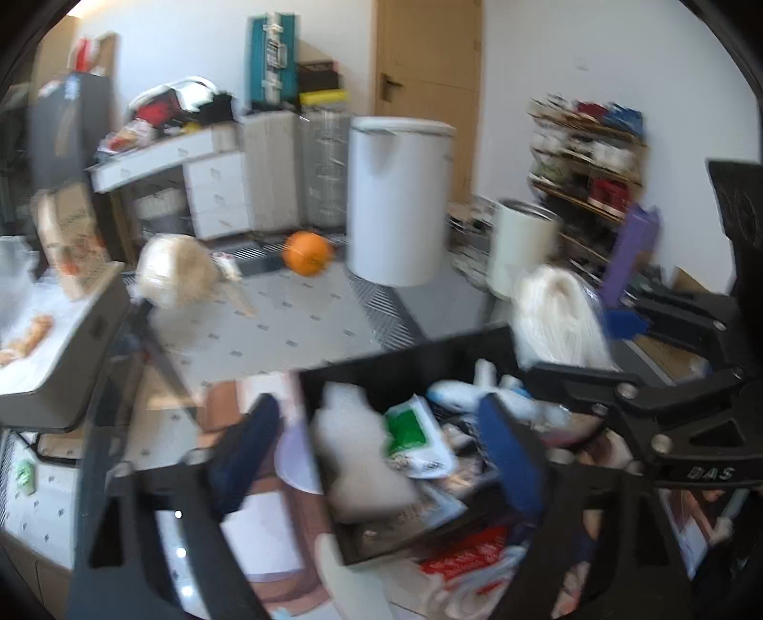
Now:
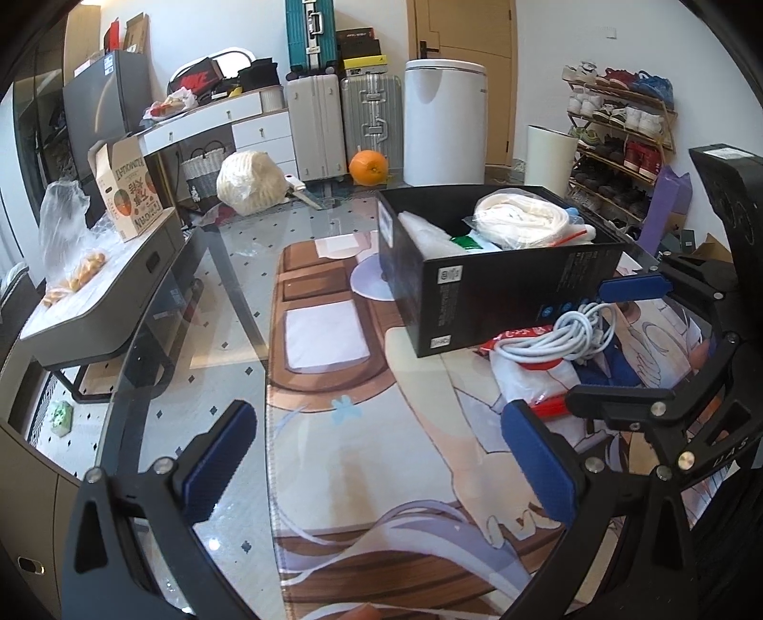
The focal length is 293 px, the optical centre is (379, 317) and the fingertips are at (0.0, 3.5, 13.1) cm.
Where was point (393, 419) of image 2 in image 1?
out of view
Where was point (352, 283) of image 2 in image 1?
[278, 462]
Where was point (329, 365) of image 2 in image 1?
[263, 574]
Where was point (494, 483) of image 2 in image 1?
out of view
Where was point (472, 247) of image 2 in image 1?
[411, 444]
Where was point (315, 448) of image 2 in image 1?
out of view
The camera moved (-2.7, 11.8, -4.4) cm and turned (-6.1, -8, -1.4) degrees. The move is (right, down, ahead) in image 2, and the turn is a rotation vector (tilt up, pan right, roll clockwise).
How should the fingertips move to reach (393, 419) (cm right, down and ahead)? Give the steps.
In image 1: out of view, so can't triangulate
Depth by eye ≈ 16.1 cm
Right of the camera ≈ 0.8 cm
Down from the camera ≈ 5.9 cm
From the fingertips = (right, down, depth) - fingertips = (0.8, 5.9, 16.1) - (0.0, 3.5, 13.1) = (0.8, 2.4, 3.0) cm
Between the fingers? no
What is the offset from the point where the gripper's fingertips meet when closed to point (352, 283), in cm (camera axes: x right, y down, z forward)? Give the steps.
In image 1: (278, 462)
Lens distortion: too large to triangulate
Depth by eye ≈ 25.8 cm
Right of the camera = (x - centre x) × depth / focal length = (352 - 379) × 25.8 / 293 = -2.4 cm
Down from the camera = (y - centre y) × depth / focal length = (283 - 317) × 25.8 / 293 = -3.0 cm
From the fingertips = (right, down, depth) - fingertips = (-2.4, -3.0, 25.8) - (0.0, 3.5, 13.1) = (-2.4, -6.5, 12.7) cm
Between the fingers? no
